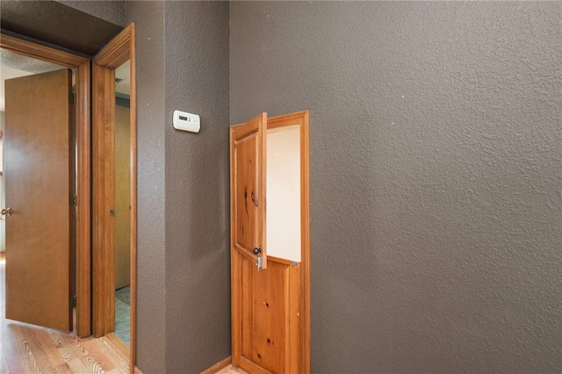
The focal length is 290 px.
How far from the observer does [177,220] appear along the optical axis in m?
1.75

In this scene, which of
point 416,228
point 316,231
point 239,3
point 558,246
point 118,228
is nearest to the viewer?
point 558,246

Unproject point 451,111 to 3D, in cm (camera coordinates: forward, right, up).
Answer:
(123, 73, 32)

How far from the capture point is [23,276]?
8.47 ft

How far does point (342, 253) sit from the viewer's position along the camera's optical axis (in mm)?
1551

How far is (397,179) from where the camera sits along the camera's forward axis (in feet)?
4.49

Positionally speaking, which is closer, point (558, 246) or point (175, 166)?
point (558, 246)

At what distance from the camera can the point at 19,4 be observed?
170cm

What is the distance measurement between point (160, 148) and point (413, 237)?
146 cm

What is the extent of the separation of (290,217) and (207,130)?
122 cm

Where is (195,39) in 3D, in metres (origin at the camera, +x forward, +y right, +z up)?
(1.84, -0.55, 0.95)

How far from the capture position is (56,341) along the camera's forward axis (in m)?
2.33

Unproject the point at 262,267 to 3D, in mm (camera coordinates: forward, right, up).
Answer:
(1497, -94, -419)

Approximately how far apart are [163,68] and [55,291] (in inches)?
85.1

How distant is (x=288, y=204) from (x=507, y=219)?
72.6 inches

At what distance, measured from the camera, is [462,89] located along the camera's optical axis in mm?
1203

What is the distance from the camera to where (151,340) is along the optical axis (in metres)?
1.79

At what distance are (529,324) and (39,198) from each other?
3.39 metres

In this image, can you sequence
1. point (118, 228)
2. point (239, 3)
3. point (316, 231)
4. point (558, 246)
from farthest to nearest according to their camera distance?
point (118, 228)
point (239, 3)
point (316, 231)
point (558, 246)

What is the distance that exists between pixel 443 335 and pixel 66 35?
9.69ft

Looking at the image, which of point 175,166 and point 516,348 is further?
point 175,166

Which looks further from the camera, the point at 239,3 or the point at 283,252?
the point at 283,252

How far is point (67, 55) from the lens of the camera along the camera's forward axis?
225cm
